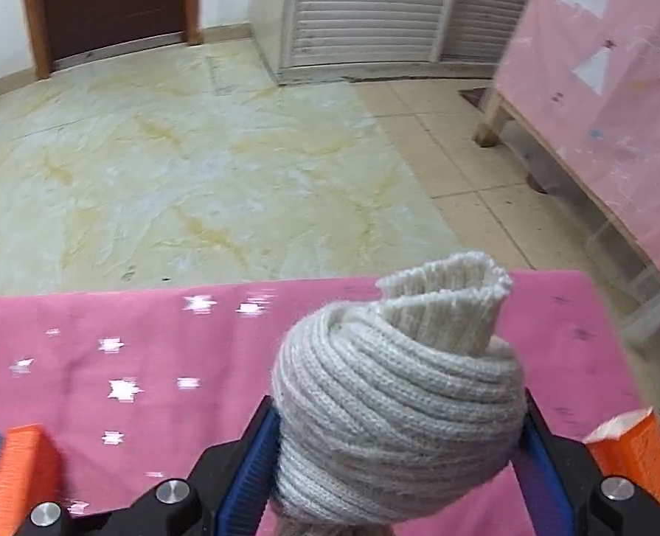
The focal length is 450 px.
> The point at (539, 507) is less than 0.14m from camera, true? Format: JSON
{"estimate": true}
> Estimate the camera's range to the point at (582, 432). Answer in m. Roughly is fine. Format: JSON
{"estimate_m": 0.2}
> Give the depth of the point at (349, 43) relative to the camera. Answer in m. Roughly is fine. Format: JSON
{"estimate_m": 1.8}
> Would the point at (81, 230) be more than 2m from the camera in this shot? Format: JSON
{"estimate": false}
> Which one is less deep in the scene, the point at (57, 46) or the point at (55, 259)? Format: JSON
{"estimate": "point at (55, 259)"}
